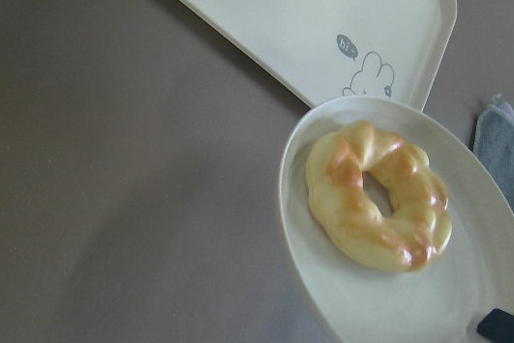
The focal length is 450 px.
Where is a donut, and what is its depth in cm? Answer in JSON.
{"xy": [405, 241], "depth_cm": 23.7}
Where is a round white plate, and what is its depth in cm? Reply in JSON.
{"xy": [407, 325], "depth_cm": 24.0}
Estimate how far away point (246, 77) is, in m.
0.364
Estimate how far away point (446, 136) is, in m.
0.287
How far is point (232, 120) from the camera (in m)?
0.359
